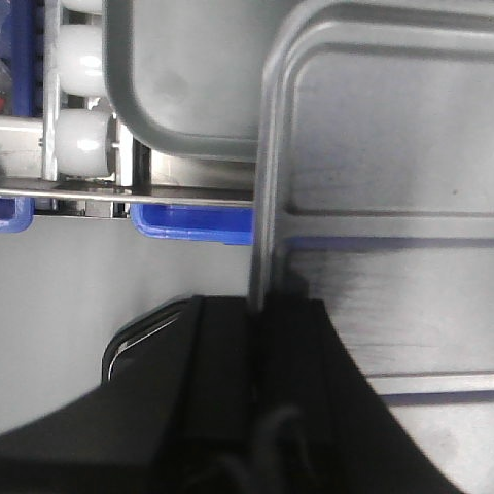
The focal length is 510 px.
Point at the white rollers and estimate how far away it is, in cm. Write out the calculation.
Location: (78, 53)
Edges: (78, 25), (78, 95)
Apparent size = 95 - 25 = 70 px
Real size ~ 3.3 cm
Distance = focal length * real size / apparent size = 510 * 3.3 / 70 = 24.0 cm
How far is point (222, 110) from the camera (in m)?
0.24
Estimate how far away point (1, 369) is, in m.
0.94
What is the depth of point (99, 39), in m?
0.24
